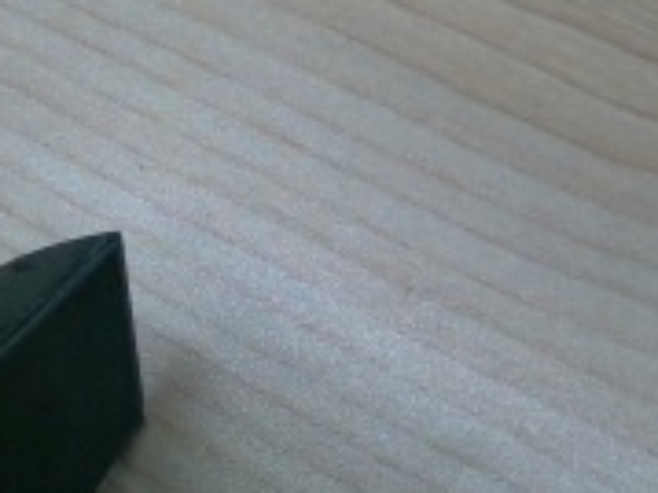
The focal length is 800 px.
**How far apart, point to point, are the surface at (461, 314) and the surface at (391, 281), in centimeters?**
1.0 cm.

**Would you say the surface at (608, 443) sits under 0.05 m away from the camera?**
No.

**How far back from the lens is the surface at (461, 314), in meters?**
0.103 m.

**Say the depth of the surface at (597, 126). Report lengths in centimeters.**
11.0 cm.

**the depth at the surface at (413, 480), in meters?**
0.096 m.

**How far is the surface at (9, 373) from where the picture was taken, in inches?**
2.6 in.

